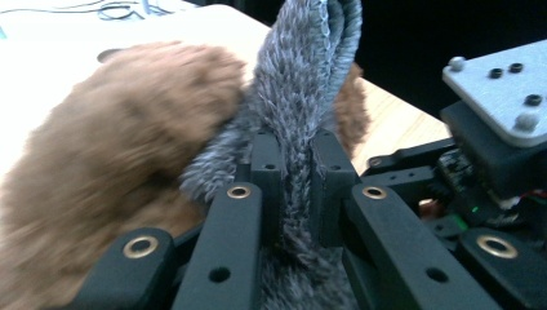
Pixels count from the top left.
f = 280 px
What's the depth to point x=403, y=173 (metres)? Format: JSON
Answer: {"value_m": 0.161}
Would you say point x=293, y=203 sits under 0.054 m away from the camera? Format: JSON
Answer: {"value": false}
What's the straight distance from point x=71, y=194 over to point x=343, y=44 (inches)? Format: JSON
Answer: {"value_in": 4.6}
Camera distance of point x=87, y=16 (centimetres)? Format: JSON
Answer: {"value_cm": 169.2}
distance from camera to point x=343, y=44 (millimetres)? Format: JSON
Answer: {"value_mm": 119}
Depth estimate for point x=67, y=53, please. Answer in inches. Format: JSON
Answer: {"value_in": 14.0}
